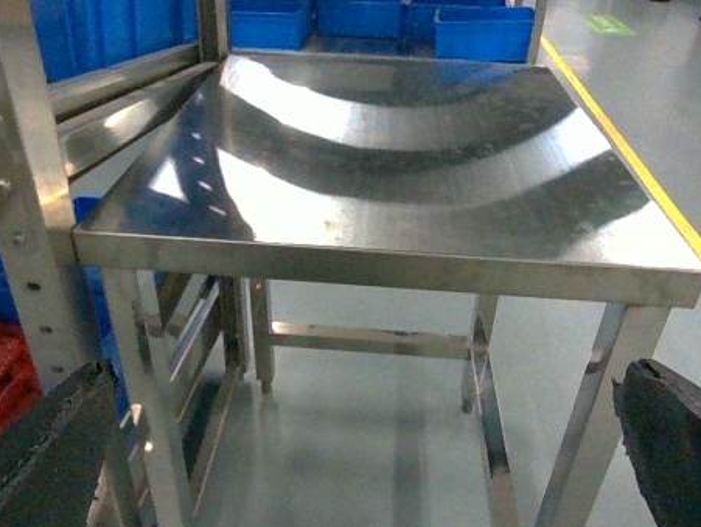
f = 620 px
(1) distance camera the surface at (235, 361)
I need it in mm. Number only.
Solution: 1422
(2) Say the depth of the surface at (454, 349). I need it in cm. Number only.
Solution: 134.7
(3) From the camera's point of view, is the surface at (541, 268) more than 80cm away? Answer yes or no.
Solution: no
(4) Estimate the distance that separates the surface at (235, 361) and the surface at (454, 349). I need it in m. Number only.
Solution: 0.491
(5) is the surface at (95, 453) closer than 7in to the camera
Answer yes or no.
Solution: yes
